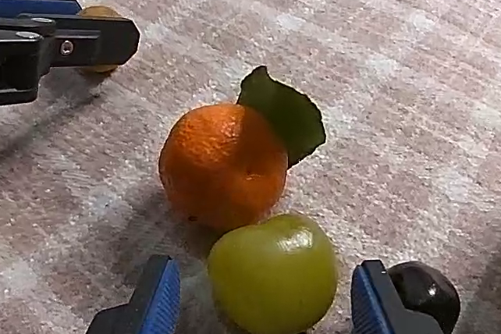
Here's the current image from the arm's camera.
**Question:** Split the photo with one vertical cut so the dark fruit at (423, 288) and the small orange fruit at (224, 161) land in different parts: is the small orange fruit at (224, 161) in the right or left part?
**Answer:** Left

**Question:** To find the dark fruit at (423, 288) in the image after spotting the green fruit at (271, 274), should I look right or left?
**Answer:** Right

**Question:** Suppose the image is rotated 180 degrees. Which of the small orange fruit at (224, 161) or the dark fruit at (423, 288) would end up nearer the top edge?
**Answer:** The dark fruit

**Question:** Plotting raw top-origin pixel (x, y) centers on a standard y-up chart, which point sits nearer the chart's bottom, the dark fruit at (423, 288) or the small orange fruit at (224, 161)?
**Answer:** The small orange fruit

